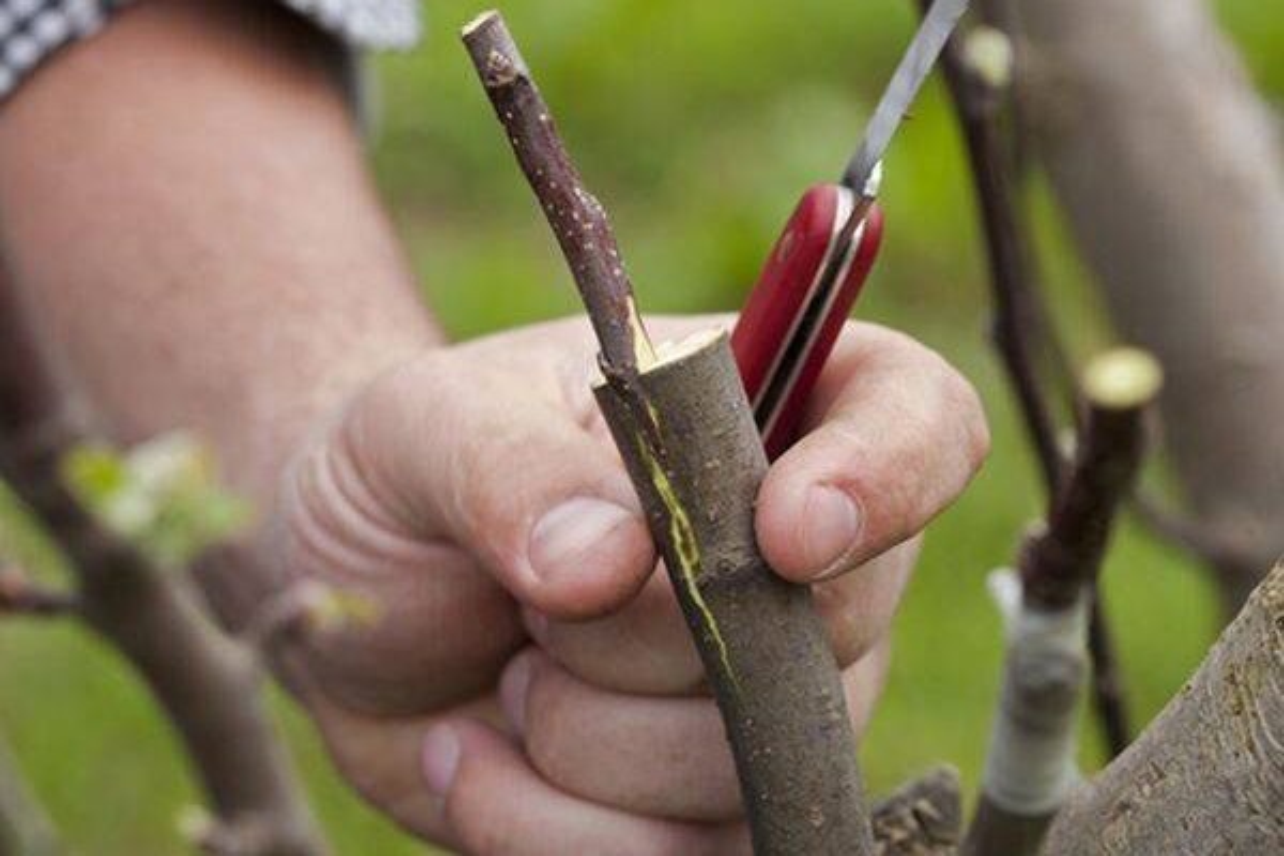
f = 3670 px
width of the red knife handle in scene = 0.016 m
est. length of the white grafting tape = 0.044 m
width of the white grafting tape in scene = 0.014 m
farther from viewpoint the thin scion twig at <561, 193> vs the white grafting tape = the white grafting tape
